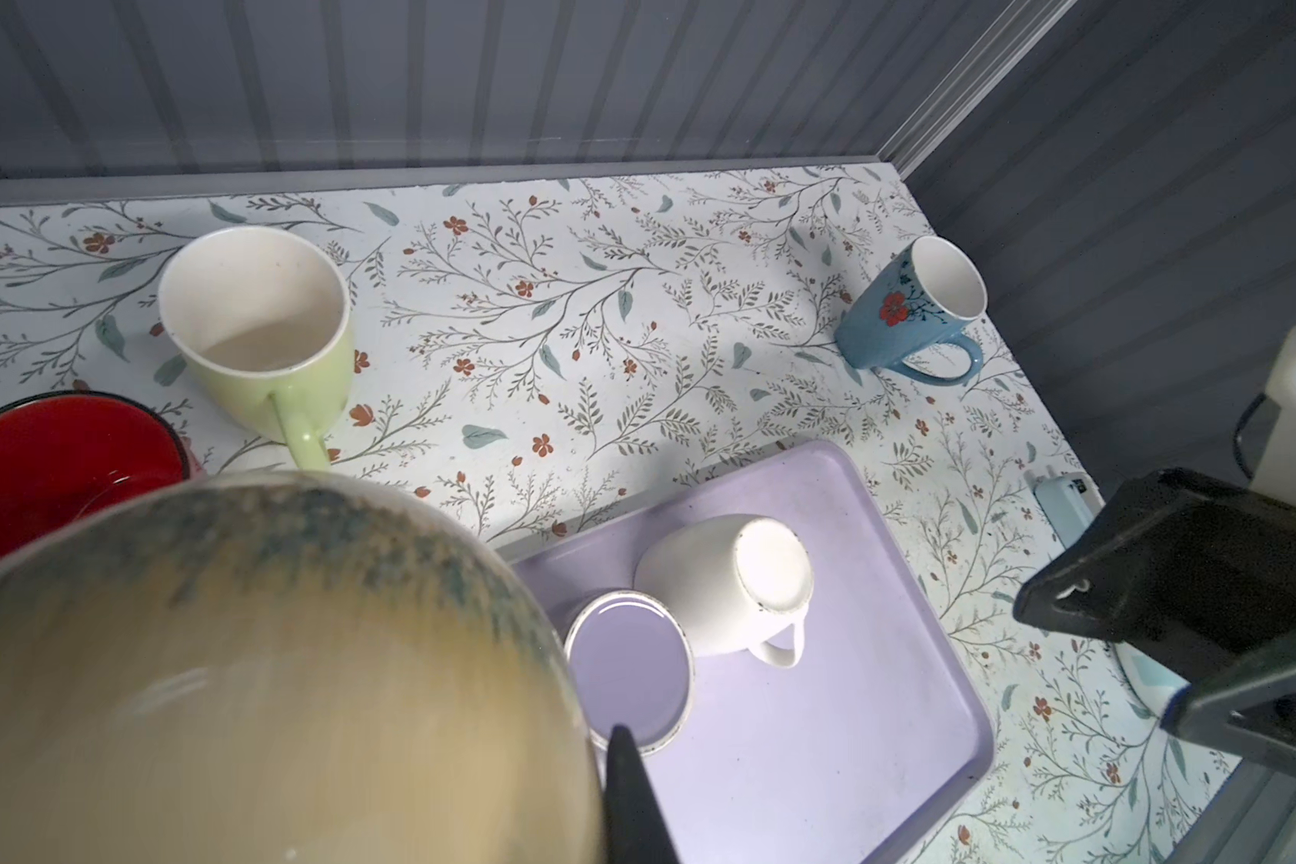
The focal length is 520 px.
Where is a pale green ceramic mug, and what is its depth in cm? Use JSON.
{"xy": [251, 296], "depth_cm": 29.1}
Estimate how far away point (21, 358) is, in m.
0.304
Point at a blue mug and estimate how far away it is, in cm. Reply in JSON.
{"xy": [923, 299], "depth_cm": 43.2}
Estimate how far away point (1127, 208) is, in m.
0.540
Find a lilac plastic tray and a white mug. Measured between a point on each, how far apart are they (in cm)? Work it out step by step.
Lilac plastic tray: pixel (815, 764), depth ≈ 36.4 cm
White mug: pixel (727, 572), depth ≈ 28.5 cm
Gap across the image ≈ 16.5 cm
Depth gap = 36.4 − 28.5 = 7.9 cm
Straight-line distance = √(gap across the image² + depth gap²) = √(16.5² + 7.9²) = 18.3 cm
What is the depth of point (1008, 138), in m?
0.615
